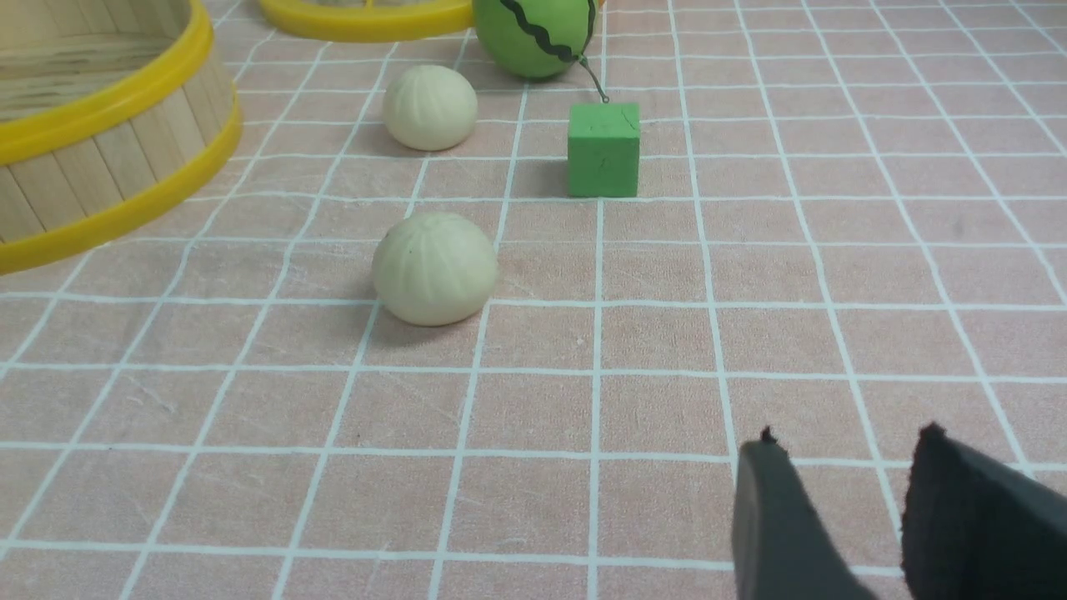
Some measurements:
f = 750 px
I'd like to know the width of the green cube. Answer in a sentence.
The width across the green cube works out to 0.036 m.
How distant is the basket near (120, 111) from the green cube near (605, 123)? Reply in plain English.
Straight-line distance, the green cube near (605, 123) to the basket near (120, 111): 0.236 m.
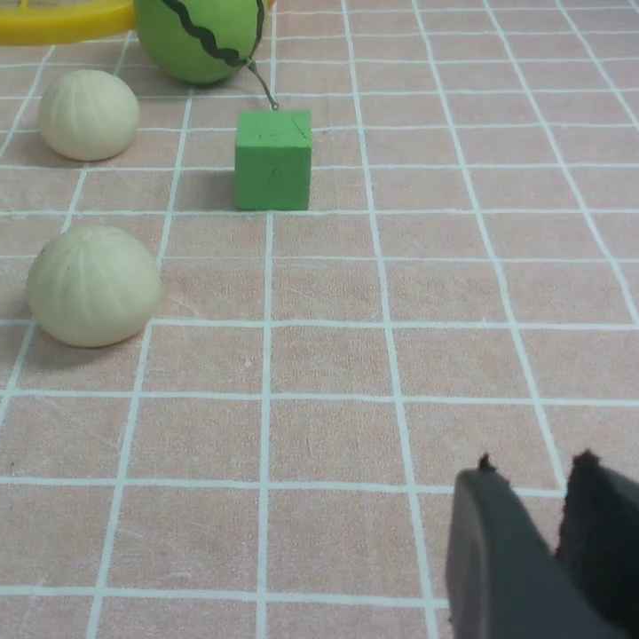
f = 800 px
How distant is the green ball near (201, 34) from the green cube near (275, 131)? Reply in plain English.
Straight-line distance, the green cube near (275, 131) to the green ball near (201, 34): 0.102 m.
